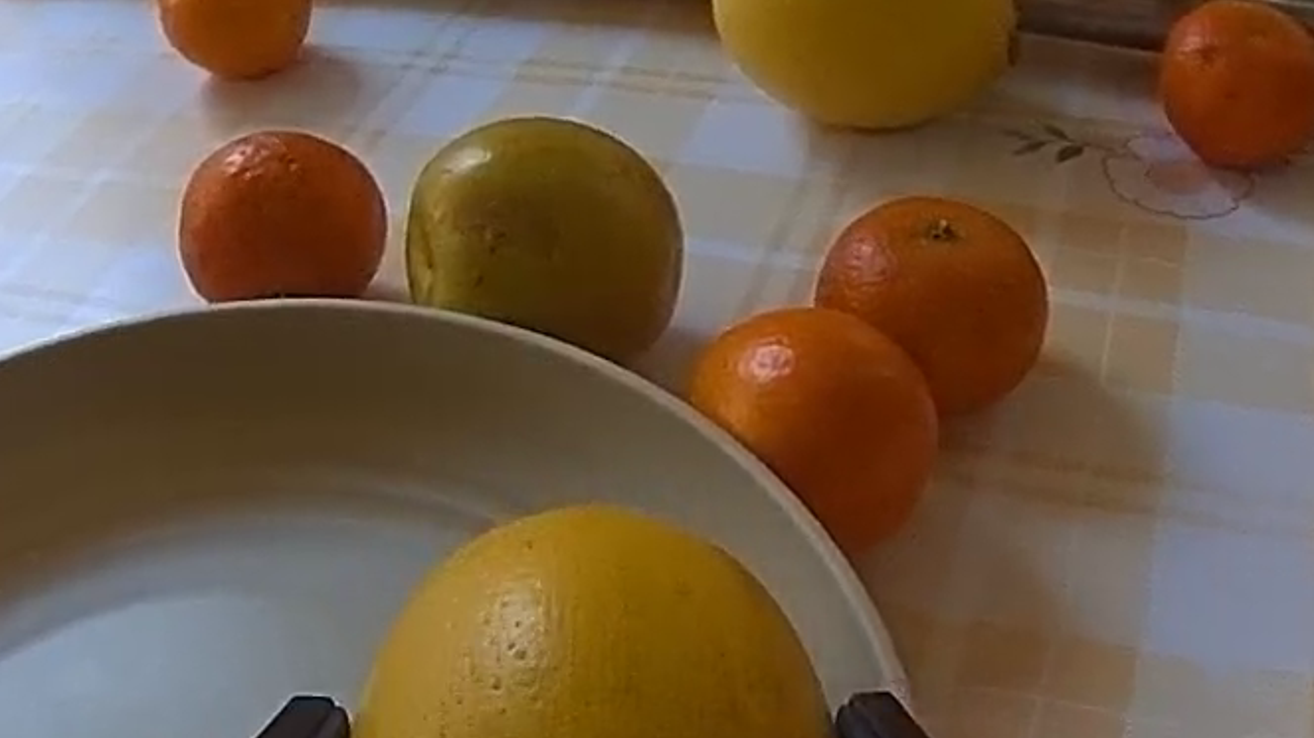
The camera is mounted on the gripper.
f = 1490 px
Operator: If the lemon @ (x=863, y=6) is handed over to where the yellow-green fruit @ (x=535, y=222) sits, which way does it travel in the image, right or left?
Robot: Left
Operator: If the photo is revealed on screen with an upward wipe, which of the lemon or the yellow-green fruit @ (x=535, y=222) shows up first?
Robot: The yellow-green fruit
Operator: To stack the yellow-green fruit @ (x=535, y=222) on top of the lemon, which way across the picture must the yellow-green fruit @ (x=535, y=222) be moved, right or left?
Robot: Right
